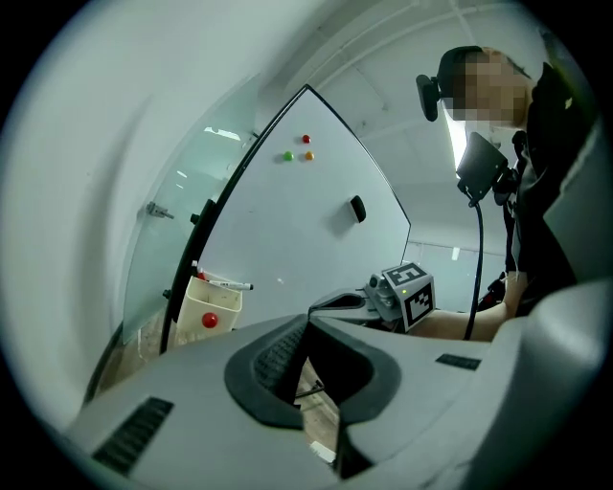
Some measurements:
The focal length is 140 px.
depth of point column 218, row 166 (metres) = 1.26
measured depth of point column 278, row 260 (metres) = 0.42
big white whiteboard (x, y) = column 306, row 221
